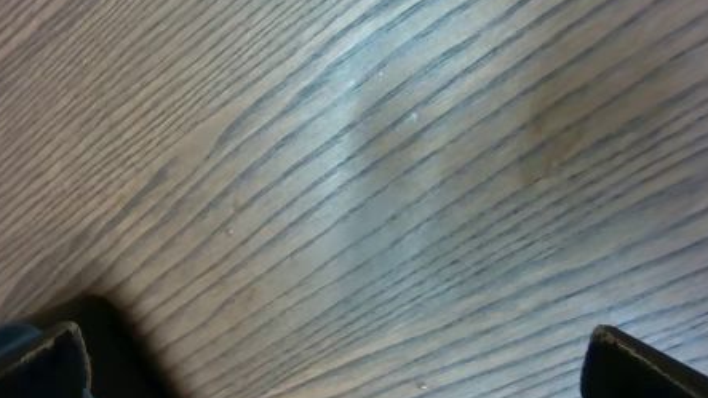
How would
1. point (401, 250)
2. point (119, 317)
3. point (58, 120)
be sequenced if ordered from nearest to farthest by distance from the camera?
1. point (401, 250)
2. point (58, 120)
3. point (119, 317)

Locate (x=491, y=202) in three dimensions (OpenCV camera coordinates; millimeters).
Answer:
(54, 1, 206)

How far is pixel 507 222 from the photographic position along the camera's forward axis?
207 millimetres

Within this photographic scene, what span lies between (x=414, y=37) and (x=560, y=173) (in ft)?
0.246

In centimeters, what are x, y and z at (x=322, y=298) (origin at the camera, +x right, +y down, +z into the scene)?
(-1.4, 4.4, 23.4)

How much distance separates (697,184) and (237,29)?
18.4cm

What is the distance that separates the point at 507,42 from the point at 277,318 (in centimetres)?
15.5

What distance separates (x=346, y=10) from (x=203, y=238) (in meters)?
0.122

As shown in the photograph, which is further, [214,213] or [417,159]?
[214,213]

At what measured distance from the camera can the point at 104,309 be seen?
10.20 inches

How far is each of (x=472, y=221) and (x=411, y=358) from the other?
0.224ft

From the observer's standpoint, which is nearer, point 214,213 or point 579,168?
point 579,168

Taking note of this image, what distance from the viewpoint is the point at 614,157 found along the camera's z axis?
0.191m

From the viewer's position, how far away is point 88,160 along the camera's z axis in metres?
0.244

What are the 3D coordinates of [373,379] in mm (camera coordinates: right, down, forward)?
(8, 81, 239)

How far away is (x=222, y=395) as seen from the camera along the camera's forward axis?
262 millimetres

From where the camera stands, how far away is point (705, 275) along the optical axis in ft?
0.640

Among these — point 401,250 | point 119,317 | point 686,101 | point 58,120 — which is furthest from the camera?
point 119,317

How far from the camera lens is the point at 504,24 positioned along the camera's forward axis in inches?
7.38

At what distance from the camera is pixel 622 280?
202mm

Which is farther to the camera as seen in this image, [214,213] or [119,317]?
[119,317]

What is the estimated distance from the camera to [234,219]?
0.234 meters

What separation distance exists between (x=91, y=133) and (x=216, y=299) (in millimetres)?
99
